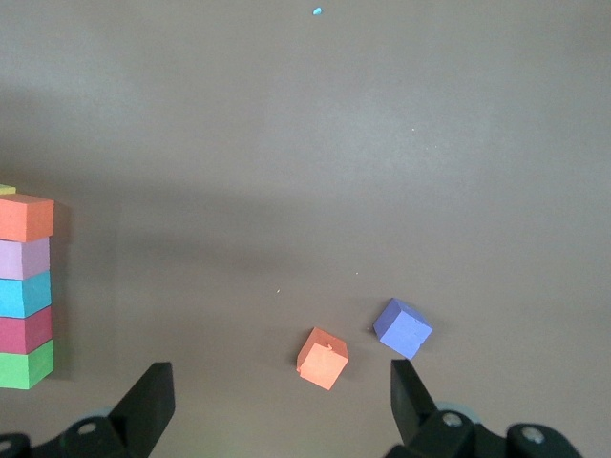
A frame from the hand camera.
Along the approach axis only, how far from the fingertips to the orange block near (323, 355)? Use inches. Leave out the unit. Answer: 15.0
For the orange block near (323, 355), what's the left/right correction for the gripper? Use inches. Answer: right: 1.5
